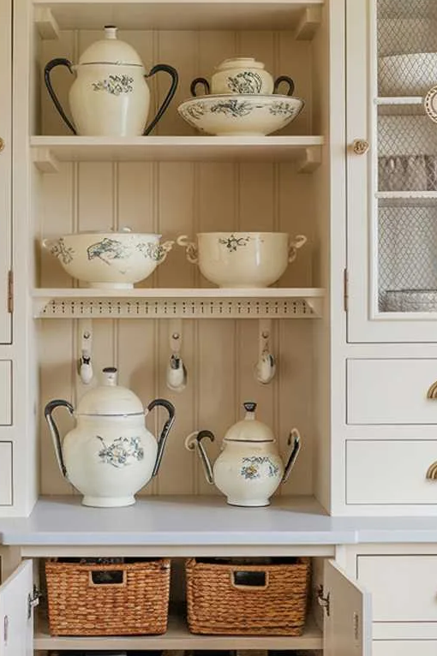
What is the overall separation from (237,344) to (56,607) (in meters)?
0.83

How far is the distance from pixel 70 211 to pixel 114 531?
0.88m

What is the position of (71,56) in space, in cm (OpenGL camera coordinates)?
(-37, 69, -265)

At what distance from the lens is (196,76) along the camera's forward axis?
268 cm

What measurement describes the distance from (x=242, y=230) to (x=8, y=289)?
0.66m

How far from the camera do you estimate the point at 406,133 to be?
2393mm

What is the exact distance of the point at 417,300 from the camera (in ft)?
7.86

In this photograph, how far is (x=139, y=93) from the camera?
8.07ft

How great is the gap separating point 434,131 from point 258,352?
0.70m

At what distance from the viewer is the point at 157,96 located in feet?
8.79

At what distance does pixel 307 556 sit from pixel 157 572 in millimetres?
328

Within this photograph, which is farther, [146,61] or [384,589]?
[146,61]

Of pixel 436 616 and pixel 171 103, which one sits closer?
pixel 436 616

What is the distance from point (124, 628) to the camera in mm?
2215

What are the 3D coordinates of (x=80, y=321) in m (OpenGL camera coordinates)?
(-0.35, 0.02, -2.65)

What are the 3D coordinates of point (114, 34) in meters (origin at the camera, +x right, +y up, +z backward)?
(-0.25, 0.69, -2.47)

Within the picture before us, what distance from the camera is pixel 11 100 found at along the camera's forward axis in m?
2.34

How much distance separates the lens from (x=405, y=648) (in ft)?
7.39

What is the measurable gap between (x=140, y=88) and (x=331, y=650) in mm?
1333

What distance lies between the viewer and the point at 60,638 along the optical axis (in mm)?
2203

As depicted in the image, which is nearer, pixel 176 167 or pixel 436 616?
pixel 436 616
